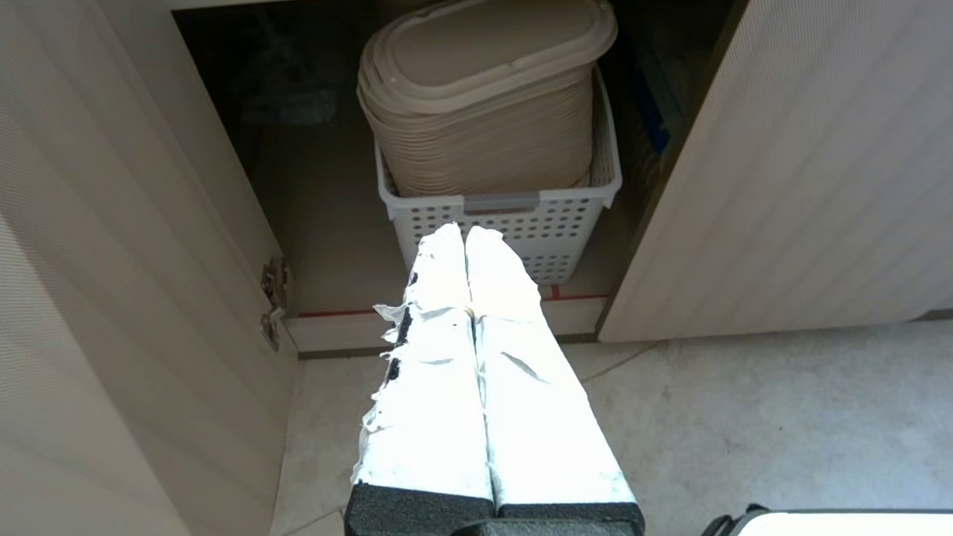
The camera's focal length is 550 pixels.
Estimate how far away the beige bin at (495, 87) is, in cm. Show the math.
Actual size: about 22.9 cm
Endpoints: (358, 94), (591, 83)
Size in the image = sqrt((591 - 358)^2 + (94 - 83)^2) = 233 px
Distance from the camera = focal length * actual size / size in the image = 550 * 22.9 / 233 = 54.1 cm
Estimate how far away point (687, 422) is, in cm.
71.9
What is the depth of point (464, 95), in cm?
50.2
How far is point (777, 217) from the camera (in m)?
0.519
